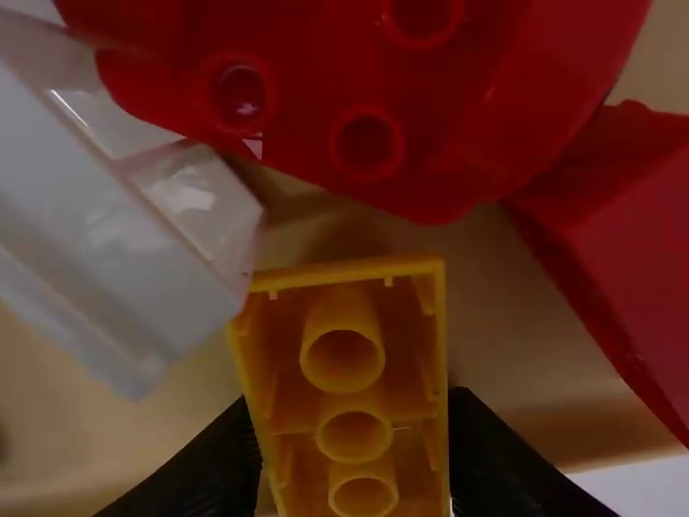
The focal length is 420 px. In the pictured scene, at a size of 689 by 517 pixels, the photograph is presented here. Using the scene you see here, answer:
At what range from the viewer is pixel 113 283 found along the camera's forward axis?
3.8cm

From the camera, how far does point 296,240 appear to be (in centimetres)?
8.0

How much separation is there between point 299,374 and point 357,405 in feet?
0.050

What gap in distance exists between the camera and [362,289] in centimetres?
7.5

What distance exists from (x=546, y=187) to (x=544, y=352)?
48mm

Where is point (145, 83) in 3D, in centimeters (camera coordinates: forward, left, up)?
(5.0, 2.5, 2.1)

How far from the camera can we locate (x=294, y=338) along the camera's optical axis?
82 mm

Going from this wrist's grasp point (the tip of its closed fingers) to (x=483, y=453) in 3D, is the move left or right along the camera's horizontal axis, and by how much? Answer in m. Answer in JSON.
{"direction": "right", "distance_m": 0.021}

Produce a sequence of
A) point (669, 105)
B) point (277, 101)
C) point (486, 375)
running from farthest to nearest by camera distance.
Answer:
point (486, 375) > point (669, 105) > point (277, 101)

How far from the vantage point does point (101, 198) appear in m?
0.036

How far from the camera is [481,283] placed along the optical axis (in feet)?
0.278

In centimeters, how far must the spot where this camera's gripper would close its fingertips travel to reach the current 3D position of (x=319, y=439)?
2.0

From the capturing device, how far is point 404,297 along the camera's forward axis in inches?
3.06

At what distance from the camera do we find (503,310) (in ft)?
0.286

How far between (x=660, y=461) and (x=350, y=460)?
87 mm

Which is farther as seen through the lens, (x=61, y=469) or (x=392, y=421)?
(x=61, y=469)

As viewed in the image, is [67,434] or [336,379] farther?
[67,434]

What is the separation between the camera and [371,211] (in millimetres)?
78

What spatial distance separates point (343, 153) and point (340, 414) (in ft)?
0.155

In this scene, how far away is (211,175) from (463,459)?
68mm

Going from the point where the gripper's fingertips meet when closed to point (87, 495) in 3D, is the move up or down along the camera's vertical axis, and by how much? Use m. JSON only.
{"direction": "down", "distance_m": 0.024}

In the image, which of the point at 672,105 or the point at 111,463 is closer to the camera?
the point at 672,105

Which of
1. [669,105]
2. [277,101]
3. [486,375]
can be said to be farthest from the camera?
[486,375]

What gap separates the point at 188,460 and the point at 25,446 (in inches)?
2.56

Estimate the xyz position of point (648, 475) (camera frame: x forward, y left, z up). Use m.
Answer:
(0.110, -0.078, -0.056)

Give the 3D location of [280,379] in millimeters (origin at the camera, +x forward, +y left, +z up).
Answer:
(83, 15, -23)

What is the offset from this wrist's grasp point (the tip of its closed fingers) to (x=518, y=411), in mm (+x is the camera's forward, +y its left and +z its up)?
(3, -38, -1)
